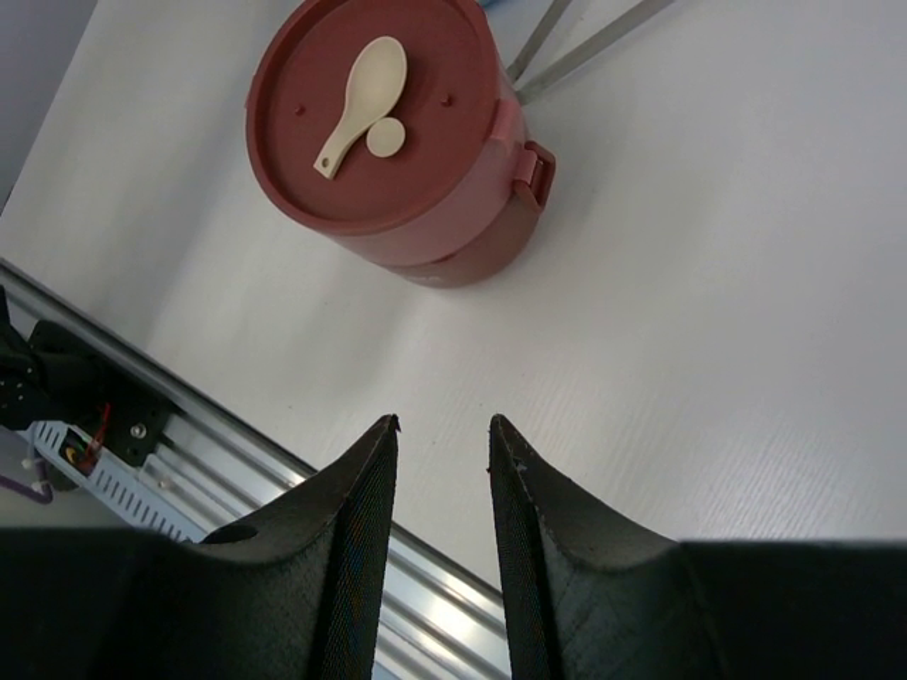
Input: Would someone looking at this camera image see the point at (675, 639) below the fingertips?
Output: Yes.
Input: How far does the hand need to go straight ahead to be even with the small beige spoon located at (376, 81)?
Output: Approximately 20.4 centimeters.
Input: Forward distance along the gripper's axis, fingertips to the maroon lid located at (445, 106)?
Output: Approximately 19.1 centimeters.
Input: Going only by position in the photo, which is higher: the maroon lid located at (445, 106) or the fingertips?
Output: The maroon lid located at (445, 106).
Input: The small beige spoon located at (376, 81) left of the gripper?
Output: Yes.
